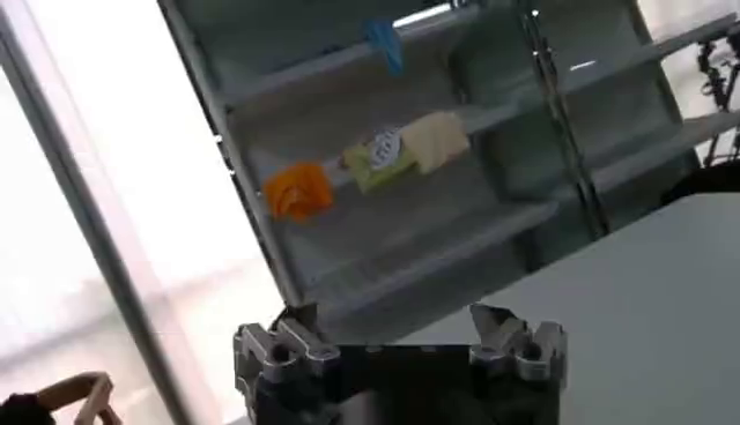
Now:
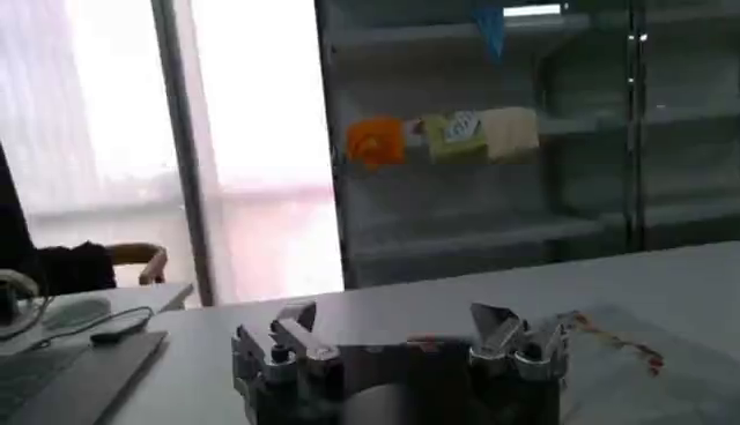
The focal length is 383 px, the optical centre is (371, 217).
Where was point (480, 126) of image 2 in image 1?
[403, 144]
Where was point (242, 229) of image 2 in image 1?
[194, 319]
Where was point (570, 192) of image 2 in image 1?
[516, 178]
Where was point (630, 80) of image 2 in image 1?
[535, 53]
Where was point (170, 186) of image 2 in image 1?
[100, 299]
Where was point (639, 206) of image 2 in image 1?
[585, 172]
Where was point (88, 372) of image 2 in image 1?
out of view
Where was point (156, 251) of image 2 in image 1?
[95, 380]
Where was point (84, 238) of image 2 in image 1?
[11, 390]
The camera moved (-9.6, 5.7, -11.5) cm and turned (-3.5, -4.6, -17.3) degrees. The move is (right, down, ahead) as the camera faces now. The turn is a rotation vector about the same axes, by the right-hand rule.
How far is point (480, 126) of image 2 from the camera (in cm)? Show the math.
In image 1: (403, 144)
Lens distortion: small
Without the rotation = (403, 144) rotated by (3.5, 4.6, 17.3) degrees = (459, 137)
Parallax in x = 459 - 480 = -21 px
Pixels from centre = 459 - 371 = 88 px
Depth = (focal length × move right - pixels from centre × move ahead) / parallax = (383 × (-9.6) - 88 × (-11.5)) / (-21) = (-3676.8 - (-1012)) / (-21) = -2664.8 / (-21) = 126.9 cm
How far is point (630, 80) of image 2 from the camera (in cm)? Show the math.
In image 1: (535, 53)
Lens distortion: small
Without the rotation = (535, 53) rotated by (3.5, 4.6, 17.3) degrees = (626, 83)
Parallax in x = 626 - 630 = -4 px, too small to triangulate
Depth ≈ 116.6 cm
